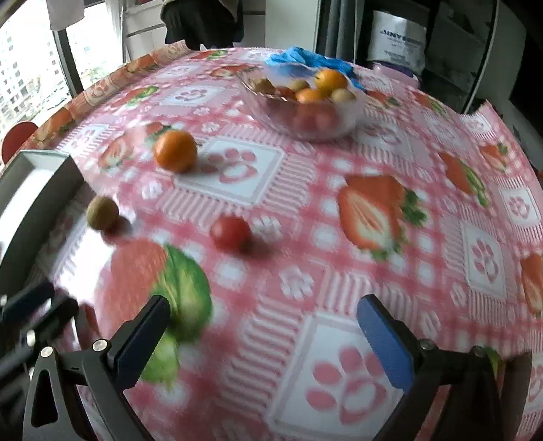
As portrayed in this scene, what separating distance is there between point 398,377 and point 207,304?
10.0 cm

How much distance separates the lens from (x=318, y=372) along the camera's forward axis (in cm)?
9.2

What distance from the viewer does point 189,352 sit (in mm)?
96

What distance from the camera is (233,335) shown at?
10.3cm

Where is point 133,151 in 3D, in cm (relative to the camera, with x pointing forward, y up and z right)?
(18.9, 7.3, -14.0)

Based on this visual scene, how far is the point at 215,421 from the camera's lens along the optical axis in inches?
2.93

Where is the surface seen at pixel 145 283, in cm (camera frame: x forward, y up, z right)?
(11.5, -3.7, -7.6)

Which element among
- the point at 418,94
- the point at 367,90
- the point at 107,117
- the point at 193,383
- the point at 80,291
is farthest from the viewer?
the point at 418,94

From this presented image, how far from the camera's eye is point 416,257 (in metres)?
0.132

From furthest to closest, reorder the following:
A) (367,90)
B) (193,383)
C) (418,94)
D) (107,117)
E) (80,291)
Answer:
(418,94), (367,90), (107,117), (80,291), (193,383)

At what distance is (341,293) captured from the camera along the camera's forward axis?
0.117 meters

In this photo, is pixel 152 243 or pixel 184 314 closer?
pixel 184 314

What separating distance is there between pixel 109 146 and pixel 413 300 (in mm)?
320

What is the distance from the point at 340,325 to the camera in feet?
0.351

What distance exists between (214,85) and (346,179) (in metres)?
0.247

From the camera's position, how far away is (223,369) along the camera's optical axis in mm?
92

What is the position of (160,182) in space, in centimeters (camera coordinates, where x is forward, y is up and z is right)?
(16.3, 3.2, -8.9)

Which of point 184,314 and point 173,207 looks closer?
point 184,314

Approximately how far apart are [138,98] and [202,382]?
15.05 inches

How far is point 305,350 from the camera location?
9.9 centimetres

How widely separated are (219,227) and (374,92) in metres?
0.352

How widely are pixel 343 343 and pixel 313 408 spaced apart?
1.53 inches

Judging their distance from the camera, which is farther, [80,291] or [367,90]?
[367,90]
